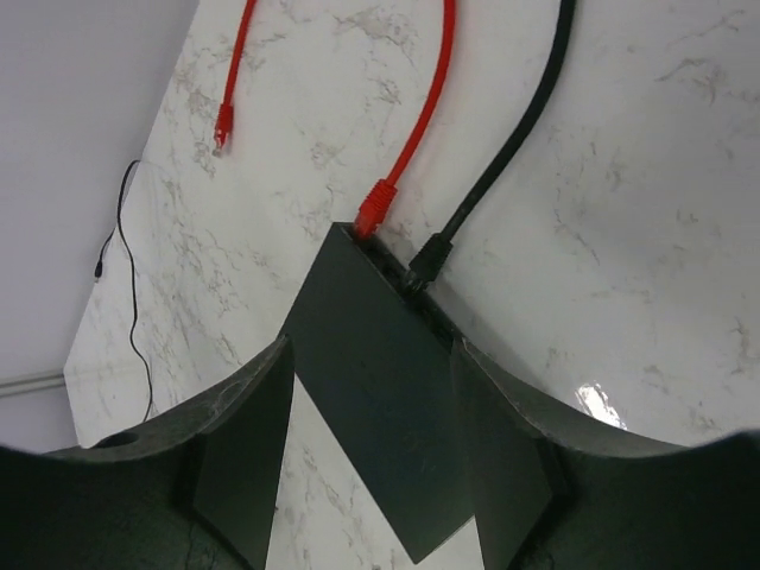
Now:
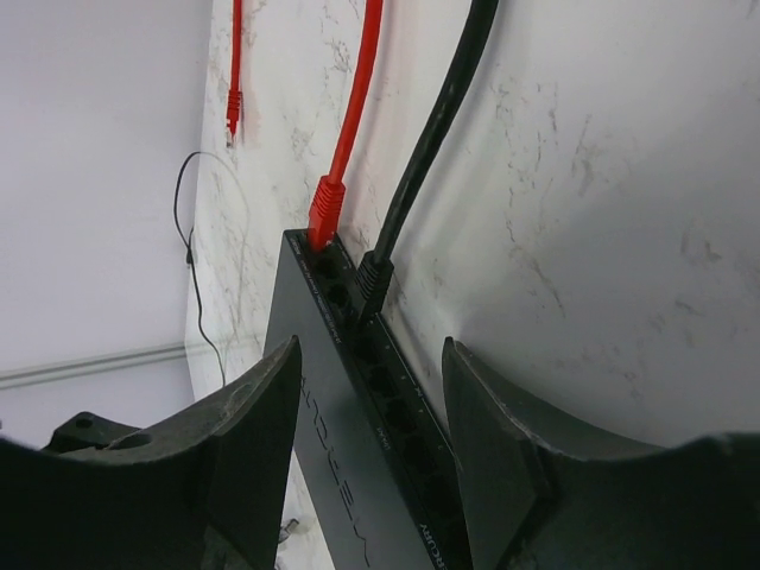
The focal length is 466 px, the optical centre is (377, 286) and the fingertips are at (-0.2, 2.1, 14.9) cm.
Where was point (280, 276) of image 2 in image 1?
[323, 259]
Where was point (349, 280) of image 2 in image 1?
[393, 262]
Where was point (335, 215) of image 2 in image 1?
[385, 210]
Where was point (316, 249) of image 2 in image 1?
[365, 237]
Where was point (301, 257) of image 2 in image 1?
[353, 242]
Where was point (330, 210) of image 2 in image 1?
[384, 206]
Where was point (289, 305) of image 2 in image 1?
[331, 284]
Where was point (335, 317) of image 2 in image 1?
[395, 286]
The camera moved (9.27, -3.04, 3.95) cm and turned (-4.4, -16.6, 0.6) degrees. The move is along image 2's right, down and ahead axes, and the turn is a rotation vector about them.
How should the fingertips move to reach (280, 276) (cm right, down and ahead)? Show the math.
In image 1: (323, 259)
Lens distortion: small
Corrected for the turn = (323, 259) rotated by (4.4, 16.6, -0.6) degrees = (459, 222)
Disparity in x = 459 - 280 = 179 px
Pixels from centre = 459 - 377 = 82 px
Depth = (focal length * move right - pixels from centre * move ahead) / disparity = (466 * 9.27 - 82 * 3.95) / 179 = (4319.82 - 323.9) / 179 = 3995.92 / 179 = 22.3 cm
Right of the camera = (x - centre x) * depth / focal length = (280 - 377) * 22.3 / 466 = -4.6 cm
Down from the camera = (y - centre y) * depth / focal length = (276 - 286) * 22.3 / 466 = -0.5 cm
From the fingertips = (right, down, depth) - fingertips = (-4.6, -0.5, 22.3) - (-0.2, 2.1, 14.9) = (-4.4, -2.6, 7.4) cm
Is that point where the fingertips would close? no
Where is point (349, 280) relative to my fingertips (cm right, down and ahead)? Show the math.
In image 1: (393, 262)
Lens distortion: small
Corrected for the turn = (393, 262) rotated by (4.4, 16.6, -0.6) degrees = (534, 222)
Disparity in x = 534 - 349 = 185 px
Pixels from centre = 534 - 377 = 157 px
Depth = (focal length * move right - pixels from centre * move ahead) / disparity = (466 * 9.27 - 157 * 3.95) / 185 = (4319.82 - 620.15) / 185 = 3699.67 / 185 = 20.0 cm
Right of the camera = (x - centre x) * depth / focal length = (349 - 377) * 20.0 / 466 = -1.2 cm
Down from the camera = (y - centre y) * depth / focal length = (280 - 286) * 20.0 / 466 = -0.3 cm
From the fingertips = (right, down, depth) - fingertips = (-1.2, -0.3, 20.0) - (-0.2, 2.1, 14.9) = (-1.0, -2.4, 5.1) cm
Is that point where the fingertips would close? no
